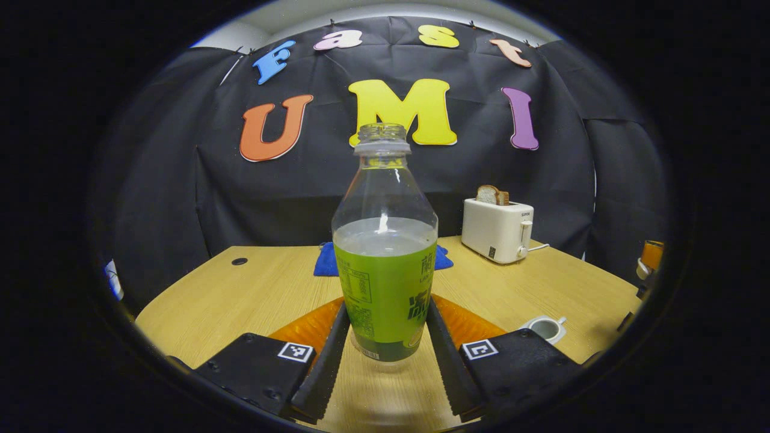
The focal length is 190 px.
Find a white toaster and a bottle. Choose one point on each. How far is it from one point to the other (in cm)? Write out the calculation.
White toaster: pixel (495, 224), depth ≈ 38.1 cm
Bottle: pixel (386, 220), depth ≈ 8.4 cm
Gap in the image plane ≈ 25.3 cm
Depth gap = 38.1 - 8.4 = 29.7 cm
Distance = √(gap in the image plane² + depth gap²) = √(25.3² + 29.7²) = 39.0 cm
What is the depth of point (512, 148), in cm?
52.4
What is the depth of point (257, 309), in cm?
24.1
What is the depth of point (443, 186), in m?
0.544
